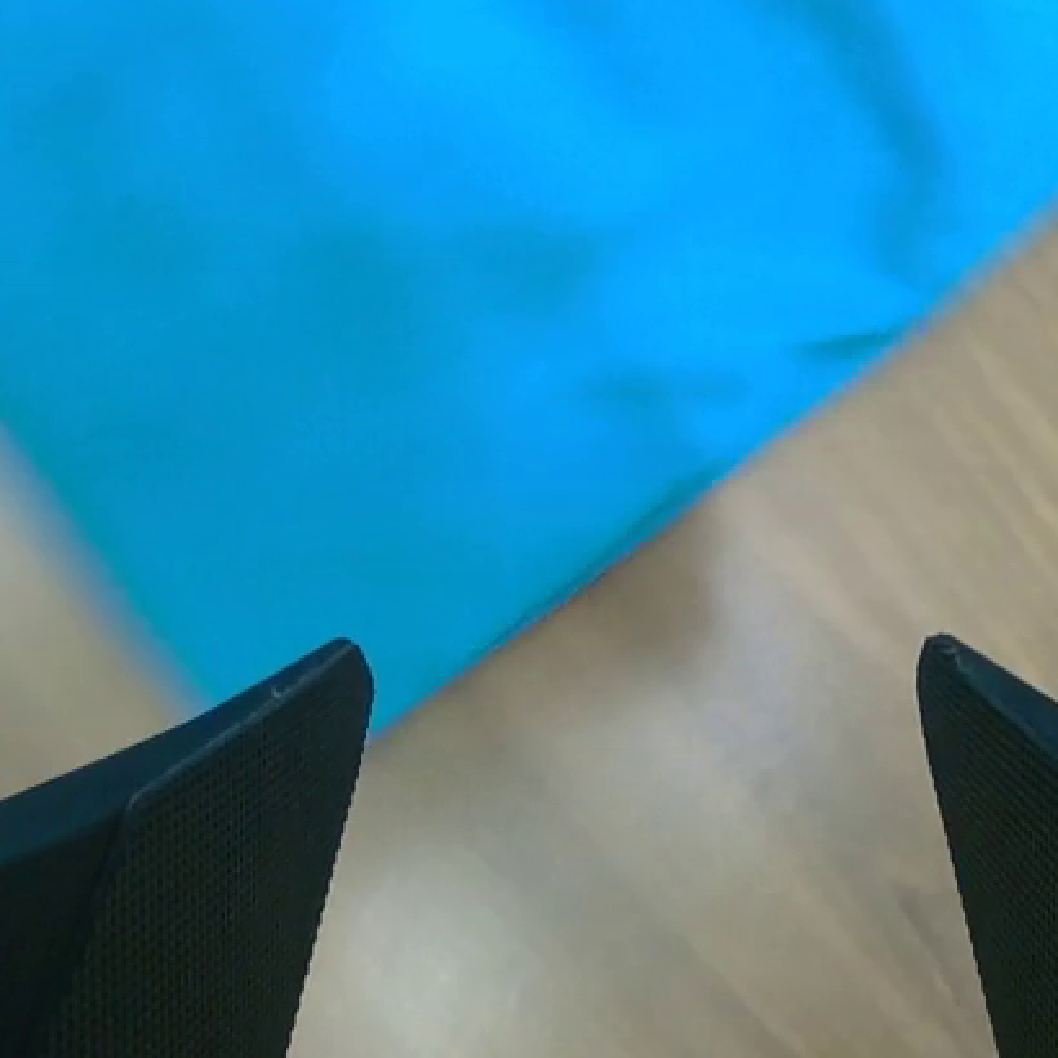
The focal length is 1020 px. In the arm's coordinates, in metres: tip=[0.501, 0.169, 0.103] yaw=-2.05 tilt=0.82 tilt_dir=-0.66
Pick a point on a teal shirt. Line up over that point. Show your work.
Teal shirt: pixel (491, 238)
Going straight down, the gripper lands at: (580, 591)
Gap right in the image ~ -0.018 m
Gap up in the image ~ 0.075 m
Image right, in the arm's axes = (cos(yaw), sin(yaw)) = (cos(-2.05), sin(-2.05)) = (-0.461, -0.887)
Image up, in the arm's axes = (-sin(yaw), cos(yaw)) = (0.887, -0.461)
Move = gap right * image right + gap up * image up = -0.018 * (-0.461, -0.887) + 0.075 * (0.887, -0.461) = (0.075, -0.019) m
Goal = tip + move = (0.501, 0.169) + (0.075, -0.019) = (0.576, 0.150) m
Distance to move = sqrt(0.075**2 + (-0.019)**2) = 0.077 m
Lined up before moving (within 0.02 m)? 0.077 >= 0.02, so no
